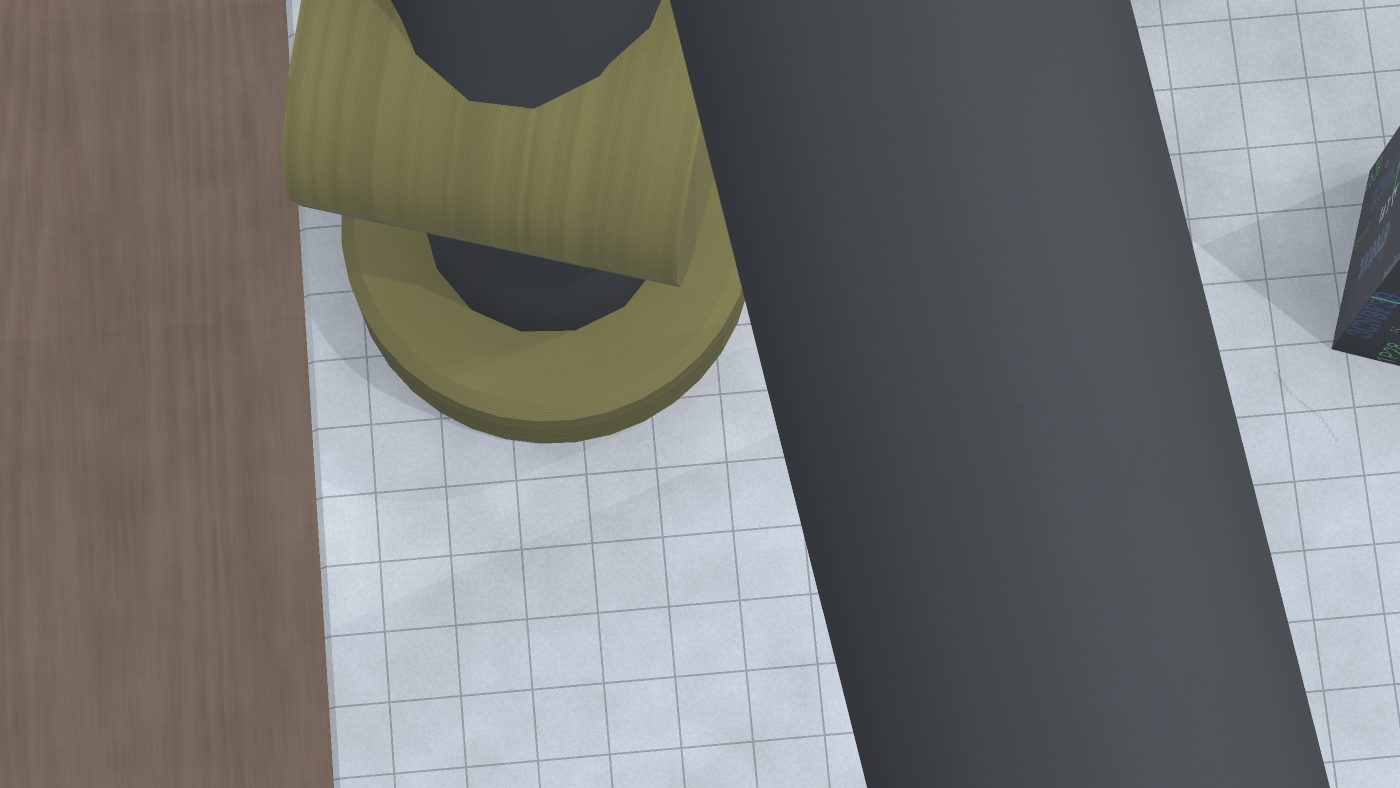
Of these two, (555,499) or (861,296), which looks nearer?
(861,296)

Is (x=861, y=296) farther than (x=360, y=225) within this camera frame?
No

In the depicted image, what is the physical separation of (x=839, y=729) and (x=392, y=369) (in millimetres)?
163

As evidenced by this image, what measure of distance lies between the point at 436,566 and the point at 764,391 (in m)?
0.11

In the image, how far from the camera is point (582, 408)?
86.0cm

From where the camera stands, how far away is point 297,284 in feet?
6.00

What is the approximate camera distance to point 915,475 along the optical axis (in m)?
0.44

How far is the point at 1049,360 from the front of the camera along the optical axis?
0.44 meters

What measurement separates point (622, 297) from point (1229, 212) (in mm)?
184

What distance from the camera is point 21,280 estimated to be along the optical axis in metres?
1.83

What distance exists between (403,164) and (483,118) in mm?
24

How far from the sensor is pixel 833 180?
44.5 centimetres

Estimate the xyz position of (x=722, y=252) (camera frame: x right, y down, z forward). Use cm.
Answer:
(0.6, -3.9, 86.9)

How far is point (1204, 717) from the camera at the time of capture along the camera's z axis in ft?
1.45

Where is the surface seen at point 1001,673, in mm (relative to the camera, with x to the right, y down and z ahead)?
(42, 39, 442)

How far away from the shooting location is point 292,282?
5.999ft

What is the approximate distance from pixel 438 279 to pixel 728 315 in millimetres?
81

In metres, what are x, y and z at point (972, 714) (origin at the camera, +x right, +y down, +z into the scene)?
(0.039, 0.045, 0.443)

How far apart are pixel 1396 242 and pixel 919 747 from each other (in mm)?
412

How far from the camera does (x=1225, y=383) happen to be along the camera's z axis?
46.0 cm

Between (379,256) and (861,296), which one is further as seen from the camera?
(379,256)
